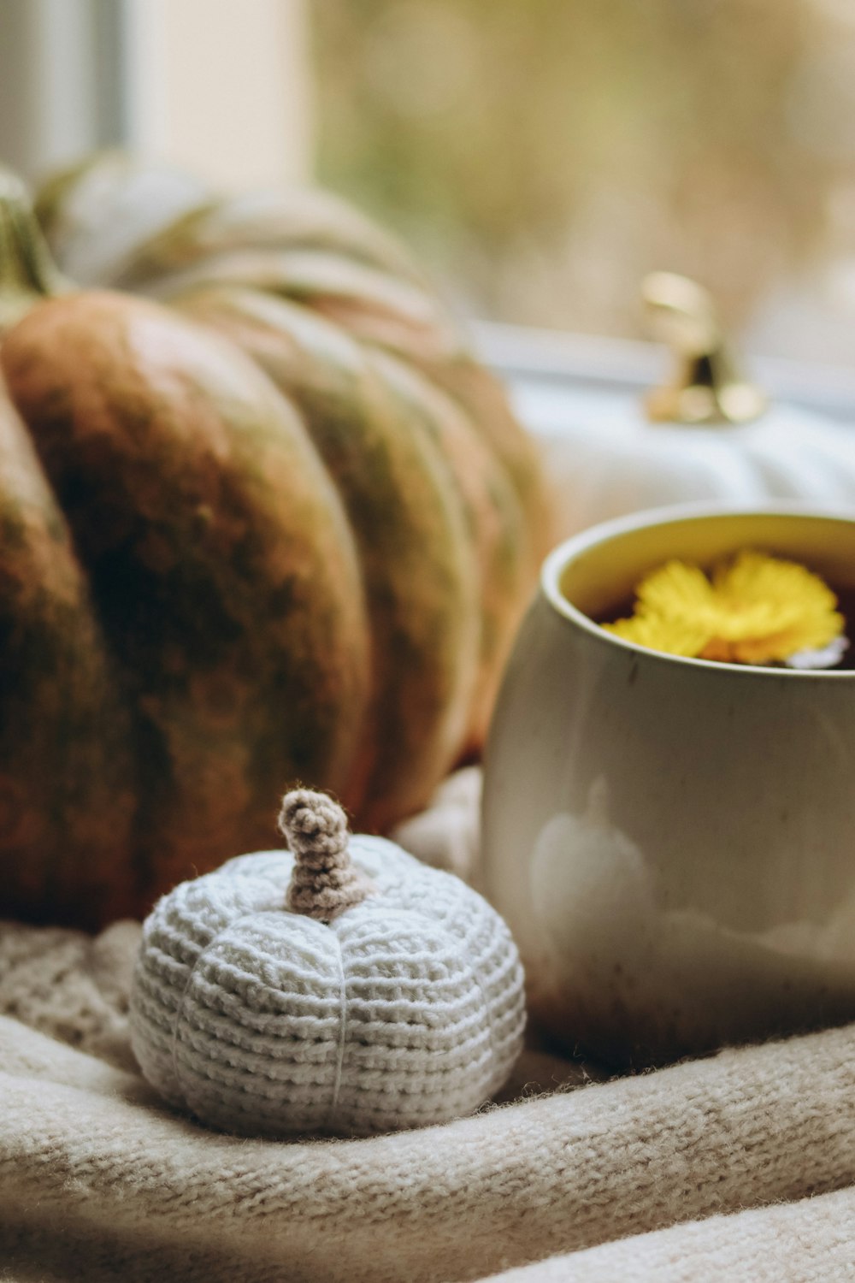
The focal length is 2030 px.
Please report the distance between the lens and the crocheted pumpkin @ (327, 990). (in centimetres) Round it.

38 centimeters

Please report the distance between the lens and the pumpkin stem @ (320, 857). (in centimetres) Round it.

39 centimeters

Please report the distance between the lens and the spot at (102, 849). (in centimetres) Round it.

48 centimeters

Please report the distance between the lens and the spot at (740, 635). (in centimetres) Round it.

44 centimeters

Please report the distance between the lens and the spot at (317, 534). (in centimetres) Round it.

49 centimeters

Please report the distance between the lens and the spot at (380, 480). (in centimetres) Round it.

51 centimeters

